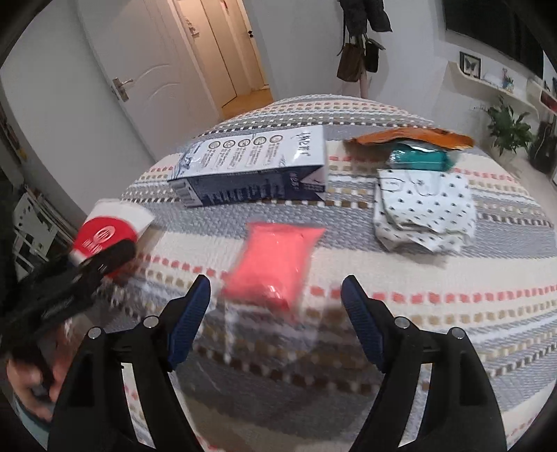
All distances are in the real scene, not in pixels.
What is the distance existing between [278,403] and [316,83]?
1.698m

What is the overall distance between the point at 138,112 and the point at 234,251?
1.557 m

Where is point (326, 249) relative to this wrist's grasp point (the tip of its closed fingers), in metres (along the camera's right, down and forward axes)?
(0.031, -0.021, 0.010)

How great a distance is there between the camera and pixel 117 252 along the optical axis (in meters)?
0.131

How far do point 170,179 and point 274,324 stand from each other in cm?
13.7

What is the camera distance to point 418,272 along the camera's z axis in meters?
0.113

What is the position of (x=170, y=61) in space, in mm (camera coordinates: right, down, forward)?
(-900, -1374, 1223)

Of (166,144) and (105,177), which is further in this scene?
(166,144)

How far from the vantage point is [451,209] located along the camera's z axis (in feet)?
0.384

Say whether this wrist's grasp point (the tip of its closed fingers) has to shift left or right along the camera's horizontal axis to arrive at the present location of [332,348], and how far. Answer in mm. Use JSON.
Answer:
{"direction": "right", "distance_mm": 29}

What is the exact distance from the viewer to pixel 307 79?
4.276ft

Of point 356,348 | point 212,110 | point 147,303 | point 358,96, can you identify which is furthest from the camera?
point 212,110

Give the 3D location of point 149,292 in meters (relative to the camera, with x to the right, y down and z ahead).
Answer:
(-0.106, 0.055, 0.148)

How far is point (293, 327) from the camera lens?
11.4cm

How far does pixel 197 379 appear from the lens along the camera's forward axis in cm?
10.3

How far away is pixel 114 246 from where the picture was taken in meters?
0.131

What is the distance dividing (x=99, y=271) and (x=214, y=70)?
297.8 cm

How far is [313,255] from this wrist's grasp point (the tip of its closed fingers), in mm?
30

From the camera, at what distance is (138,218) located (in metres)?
0.163

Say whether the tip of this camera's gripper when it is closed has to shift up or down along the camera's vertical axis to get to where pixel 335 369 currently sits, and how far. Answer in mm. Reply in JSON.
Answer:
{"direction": "down", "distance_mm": 41}

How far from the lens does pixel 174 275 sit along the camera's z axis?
0.499 ft

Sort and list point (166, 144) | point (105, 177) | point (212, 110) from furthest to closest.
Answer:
point (212, 110), point (166, 144), point (105, 177)

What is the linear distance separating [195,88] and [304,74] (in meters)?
1.060

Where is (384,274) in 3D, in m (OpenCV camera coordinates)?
(0.066, 0.030, 0.119)

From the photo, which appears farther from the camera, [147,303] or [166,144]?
[166,144]

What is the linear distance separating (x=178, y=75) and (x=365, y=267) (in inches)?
80.09
